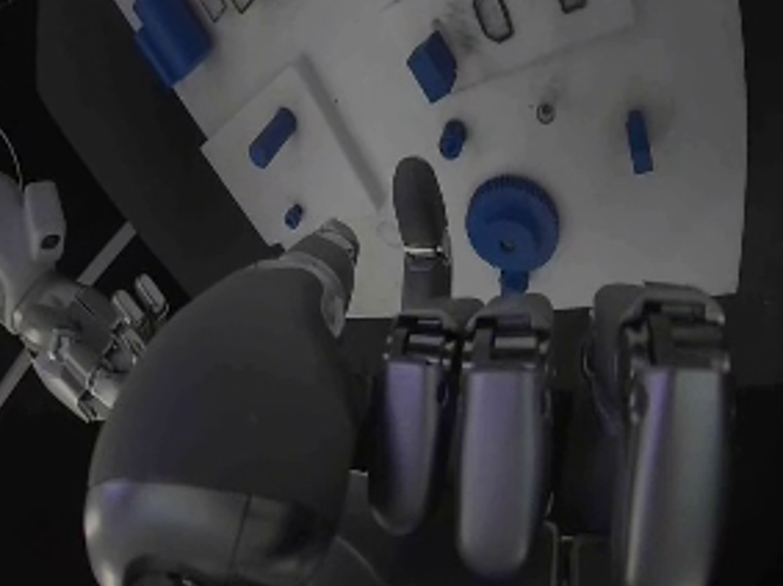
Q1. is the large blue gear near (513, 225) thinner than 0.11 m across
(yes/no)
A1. Yes.

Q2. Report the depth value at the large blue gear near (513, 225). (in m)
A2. 0.216

